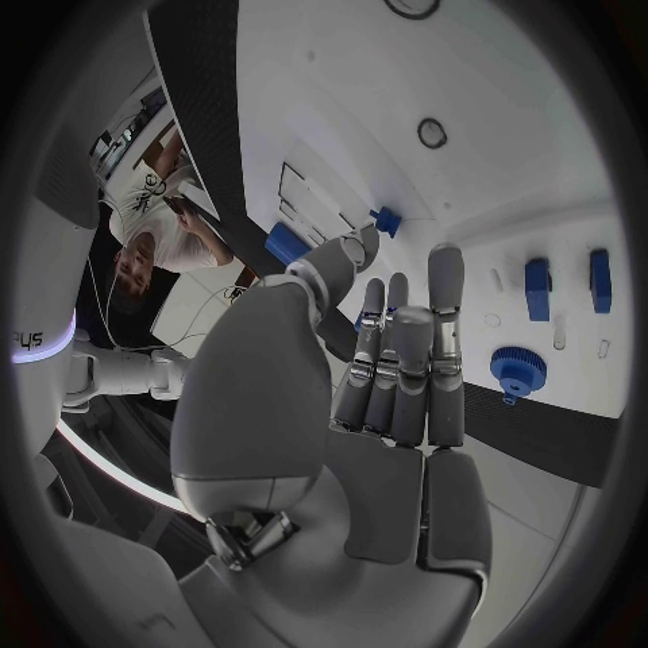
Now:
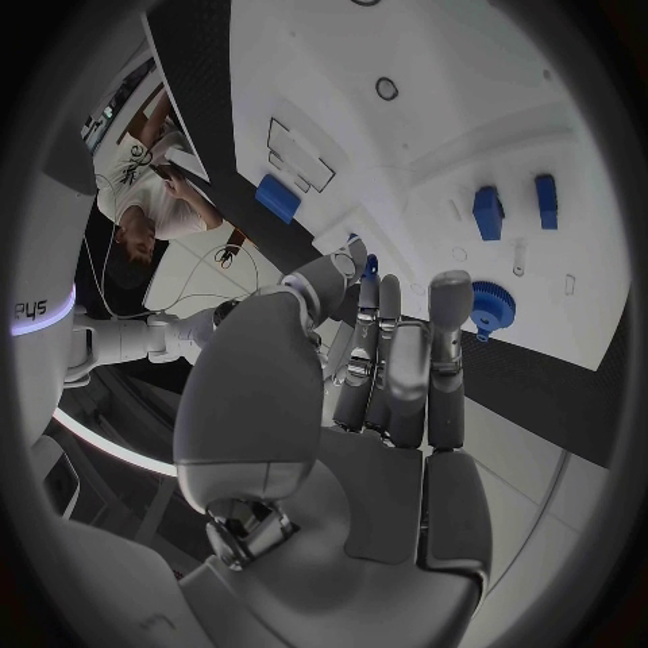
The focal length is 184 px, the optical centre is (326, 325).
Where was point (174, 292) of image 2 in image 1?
[182, 327]
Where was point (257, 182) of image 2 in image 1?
[268, 229]
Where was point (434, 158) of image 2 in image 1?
[478, 220]
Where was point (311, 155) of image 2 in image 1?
[327, 208]
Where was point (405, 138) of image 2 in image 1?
[449, 196]
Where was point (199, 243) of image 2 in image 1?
[209, 278]
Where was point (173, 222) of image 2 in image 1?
[184, 255]
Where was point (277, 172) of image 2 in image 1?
[289, 221]
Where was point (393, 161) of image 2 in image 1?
[428, 220]
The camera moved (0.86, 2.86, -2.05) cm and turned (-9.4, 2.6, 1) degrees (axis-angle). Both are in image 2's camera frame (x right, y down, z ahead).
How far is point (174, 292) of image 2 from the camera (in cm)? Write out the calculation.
Same point in image 1: (182, 327)
Lens distortion: too large to triangulate
Depth by eye ≈ 106.0 cm
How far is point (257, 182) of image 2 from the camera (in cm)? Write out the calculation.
Same point in image 1: (268, 229)
Lens distortion: too large to triangulate
Depth by eye ≈ 25.0 cm
